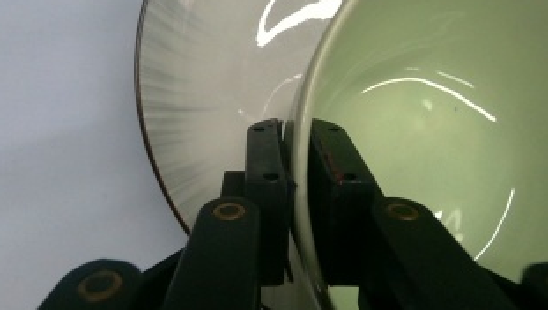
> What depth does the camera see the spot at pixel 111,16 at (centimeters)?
Depth: 13.9 cm.
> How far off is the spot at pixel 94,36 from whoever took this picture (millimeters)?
Estimated at 137 mm.
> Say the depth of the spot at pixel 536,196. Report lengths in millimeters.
That's 152 mm.
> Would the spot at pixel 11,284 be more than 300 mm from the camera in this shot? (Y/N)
N
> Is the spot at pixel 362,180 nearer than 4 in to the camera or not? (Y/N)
Y
